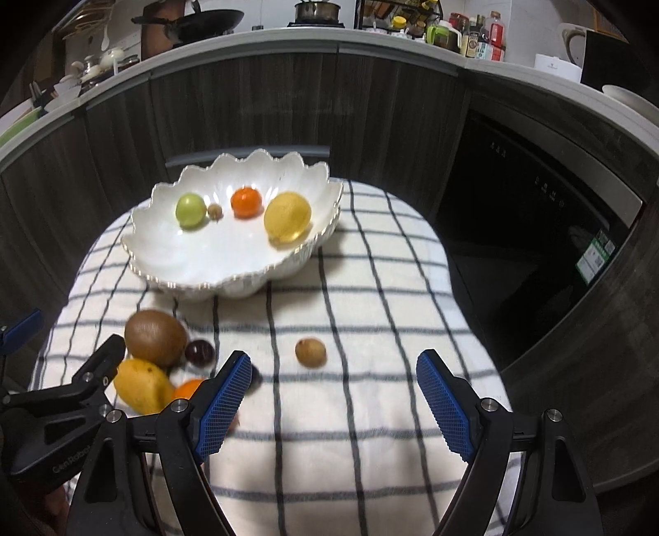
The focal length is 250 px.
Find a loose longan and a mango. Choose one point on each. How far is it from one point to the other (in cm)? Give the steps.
Loose longan: pixel (310, 352), depth ≈ 20.7 cm
Mango: pixel (142, 390), depth ≈ 14.6 cm
Difference across the image ≈ 13.5 cm
Depth difference = 20.7 - 14.6 = 6.1 cm
Straight-line distance = sqrt(difference across the image^2 + depth difference^2) = sqrt(13.5^2 + 6.1^2) = 14.8 cm
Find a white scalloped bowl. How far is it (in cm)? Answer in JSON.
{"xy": [214, 271], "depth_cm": 27.7}
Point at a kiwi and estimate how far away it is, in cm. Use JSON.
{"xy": [155, 337], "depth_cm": 17.7}
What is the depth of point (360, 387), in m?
0.21
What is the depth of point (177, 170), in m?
0.71
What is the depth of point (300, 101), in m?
0.59
